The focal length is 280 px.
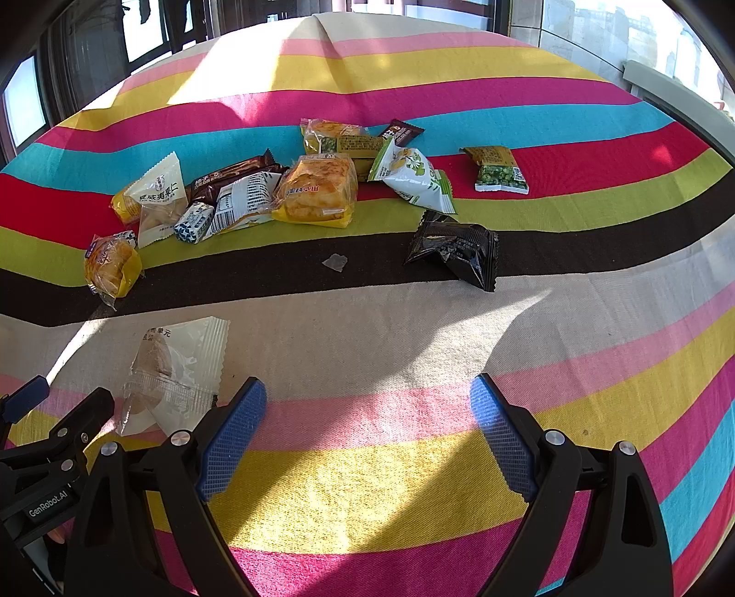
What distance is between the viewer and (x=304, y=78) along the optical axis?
0.221 meters

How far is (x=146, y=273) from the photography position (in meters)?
0.167

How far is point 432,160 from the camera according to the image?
240 millimetres

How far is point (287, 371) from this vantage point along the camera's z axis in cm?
12.3

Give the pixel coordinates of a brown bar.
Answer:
[232, 172]

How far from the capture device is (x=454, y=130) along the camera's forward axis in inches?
9.80

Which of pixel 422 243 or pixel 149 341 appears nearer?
pixel 149 341

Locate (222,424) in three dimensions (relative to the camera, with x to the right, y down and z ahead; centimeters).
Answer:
(-4.6, 3.8, 7.5)

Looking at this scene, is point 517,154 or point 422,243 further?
point 517,154

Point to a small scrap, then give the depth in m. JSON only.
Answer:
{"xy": [336, 263], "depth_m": 0.164}

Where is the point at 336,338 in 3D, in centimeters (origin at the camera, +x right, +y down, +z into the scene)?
(-1.6, 1.6, 13.4)

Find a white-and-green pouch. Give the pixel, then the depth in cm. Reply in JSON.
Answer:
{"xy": [411, 175], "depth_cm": 17.8}

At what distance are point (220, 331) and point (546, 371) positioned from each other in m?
0.156

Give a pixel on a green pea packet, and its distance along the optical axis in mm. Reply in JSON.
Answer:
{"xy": [499, 170], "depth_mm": 202}

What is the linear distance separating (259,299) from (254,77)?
9.91 inches

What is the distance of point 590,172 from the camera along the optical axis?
199 mm

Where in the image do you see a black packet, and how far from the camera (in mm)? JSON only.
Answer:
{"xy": [455, 250], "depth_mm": 144}

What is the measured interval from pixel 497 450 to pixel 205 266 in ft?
0.630

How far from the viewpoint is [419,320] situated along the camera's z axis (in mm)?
139

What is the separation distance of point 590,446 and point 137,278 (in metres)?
0.303

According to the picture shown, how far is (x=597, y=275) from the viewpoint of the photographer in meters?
0.158

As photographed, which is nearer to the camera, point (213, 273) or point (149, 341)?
point (149, 341)
